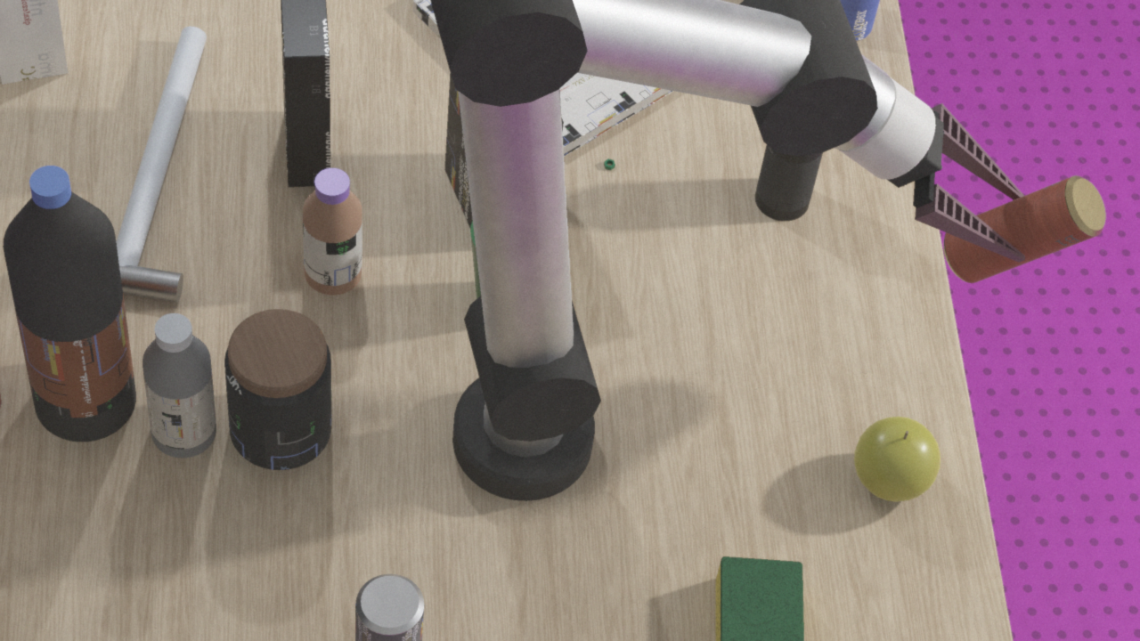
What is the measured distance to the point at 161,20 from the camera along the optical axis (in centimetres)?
234.3

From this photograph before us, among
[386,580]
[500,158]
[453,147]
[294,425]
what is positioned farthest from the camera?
[453,147]

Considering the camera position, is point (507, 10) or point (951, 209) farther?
point (951, 209)

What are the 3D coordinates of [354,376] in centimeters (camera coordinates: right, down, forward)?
(-19.2, 4.9, 212.7)

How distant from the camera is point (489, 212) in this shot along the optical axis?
5.795 ft

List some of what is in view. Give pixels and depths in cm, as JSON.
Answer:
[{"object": "box", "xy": [305, 89], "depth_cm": 212.5}, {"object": "hammer", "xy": [155, 176], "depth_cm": 220.5}]

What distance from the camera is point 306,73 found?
2.11 metres

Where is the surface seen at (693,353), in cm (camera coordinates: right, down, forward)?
(11.2, 3.0, 216.8)

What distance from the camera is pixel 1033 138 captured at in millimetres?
3339

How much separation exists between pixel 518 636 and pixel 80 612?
0.36 m

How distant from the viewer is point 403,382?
2.13 m

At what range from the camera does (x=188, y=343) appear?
6.415 feet

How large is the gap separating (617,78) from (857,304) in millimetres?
583

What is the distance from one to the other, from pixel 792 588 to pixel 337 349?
0.46 meters

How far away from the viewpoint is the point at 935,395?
7.096 ft

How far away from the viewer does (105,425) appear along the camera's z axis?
6.745ft

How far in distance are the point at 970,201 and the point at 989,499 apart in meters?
0.47

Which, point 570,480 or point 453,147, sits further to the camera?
point 453,147
